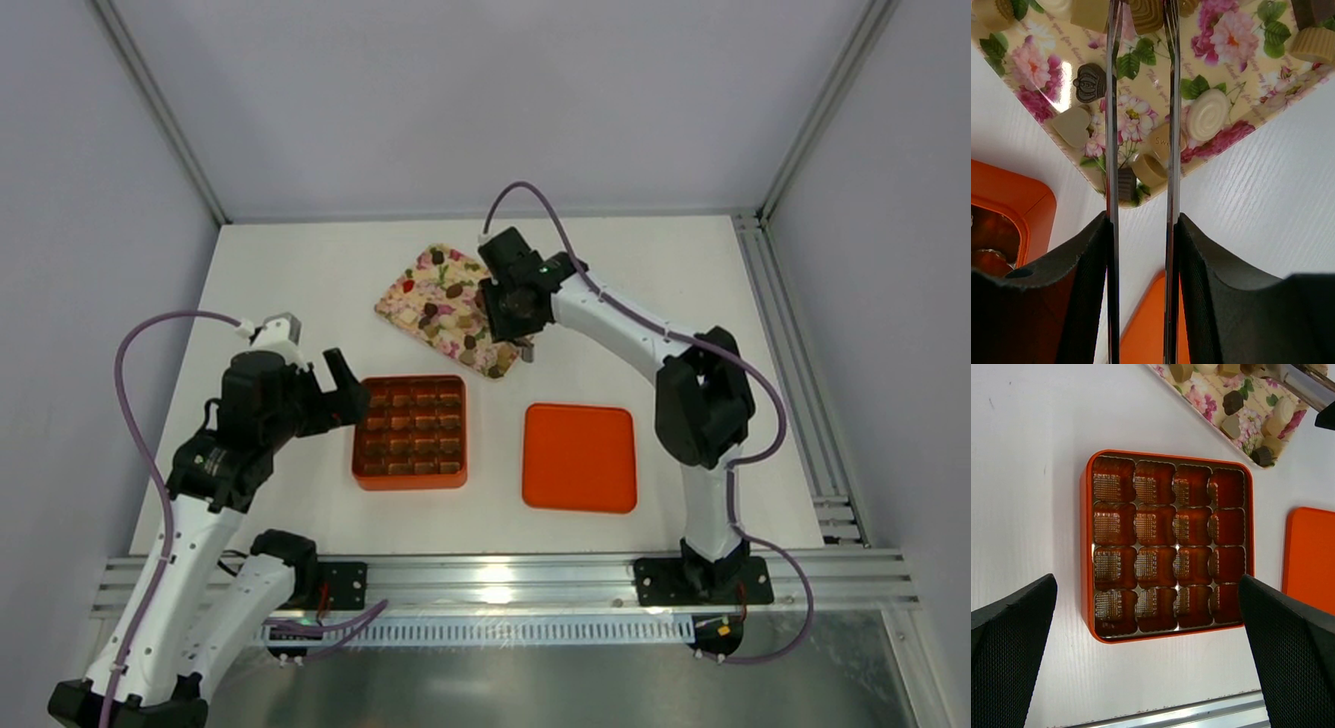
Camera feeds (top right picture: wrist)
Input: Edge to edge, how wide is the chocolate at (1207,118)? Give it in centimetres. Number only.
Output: 2.6
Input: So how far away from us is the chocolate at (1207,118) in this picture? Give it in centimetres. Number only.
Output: 20.5
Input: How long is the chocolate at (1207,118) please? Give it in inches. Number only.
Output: 1.5
